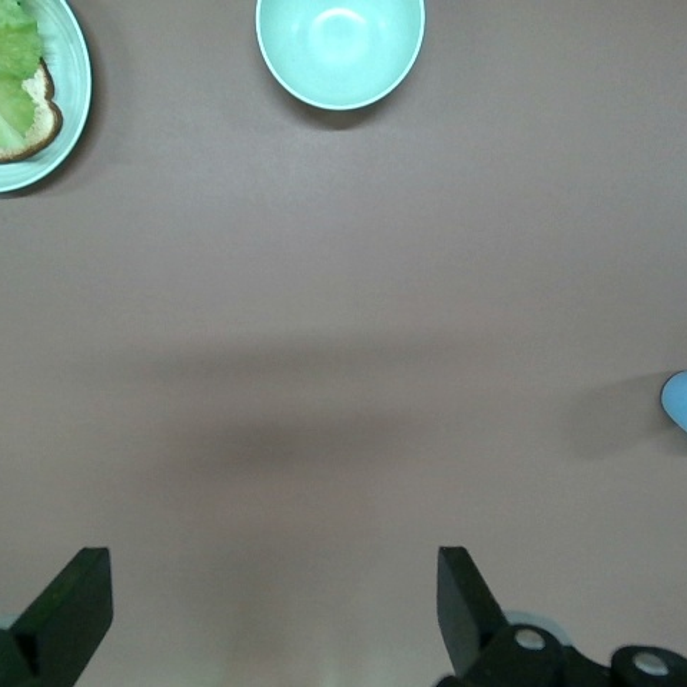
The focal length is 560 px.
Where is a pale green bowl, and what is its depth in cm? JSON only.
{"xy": [339, 53], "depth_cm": 48.3}
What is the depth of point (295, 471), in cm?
57.9
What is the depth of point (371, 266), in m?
0.533
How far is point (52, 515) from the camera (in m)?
0.583
